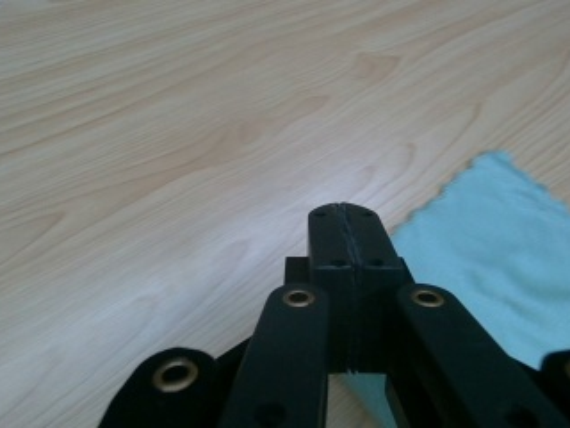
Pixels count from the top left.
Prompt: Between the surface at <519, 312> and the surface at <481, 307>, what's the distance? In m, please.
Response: 0.019

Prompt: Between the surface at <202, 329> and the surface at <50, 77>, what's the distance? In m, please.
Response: 0.178

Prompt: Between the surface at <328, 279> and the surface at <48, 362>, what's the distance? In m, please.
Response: 0.140

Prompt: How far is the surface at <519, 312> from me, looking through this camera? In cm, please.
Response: 18.5

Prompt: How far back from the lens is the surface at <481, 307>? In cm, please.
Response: 18.5

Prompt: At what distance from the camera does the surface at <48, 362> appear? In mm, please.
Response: 162

